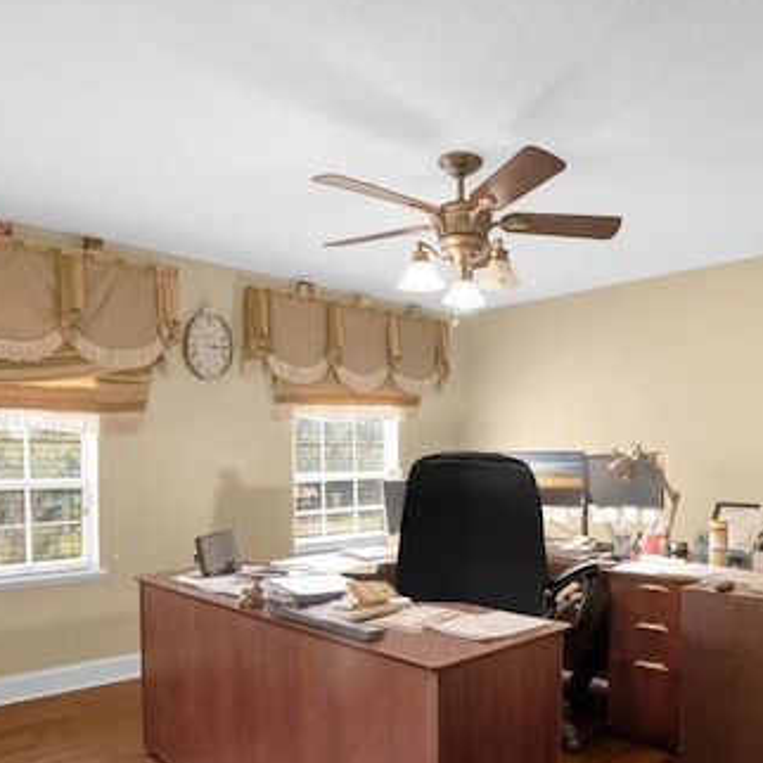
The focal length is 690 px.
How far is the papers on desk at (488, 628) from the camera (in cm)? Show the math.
Edges: (428, 626), (549, 623)
True size ≈ 35.0 cm
Apparent size = √((549 - 428)² + (626 - 623)²) = 121 px
Depth = focal length × true size / apparent size = 690 × 35.0 / 121 = 199.6 cm
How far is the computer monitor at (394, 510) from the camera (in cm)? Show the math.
Edges: (395, 479), (391, 535)
True size ≈ 35.3 cm
Apparent size = √((395 - 391)² + (535 - 479)²) = 56 px
Depth = focal length × true size / apparent size = 690 × 35.3 / 56 = 434.9 cm
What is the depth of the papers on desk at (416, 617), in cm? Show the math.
Edges: (380, 626), (456, 609)
True size ≈ 23.4 cm
Apparent size = √((456 - 380)² + (626 - 609)²) = 78 px
Depth = focal length × true size / apparent size = 690 × 23.4 / 78 = 207.0 cm
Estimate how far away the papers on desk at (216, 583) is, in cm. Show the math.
Edges: (171, 577), (251, 585)
True size ≈ 30.2 cm
Apparent size = √((251 - 171)² + (585 - 577)²) = 80 px
Depth = focal length × true size / apparent size = 690 × 30.2 / 80 = 260.5 cm
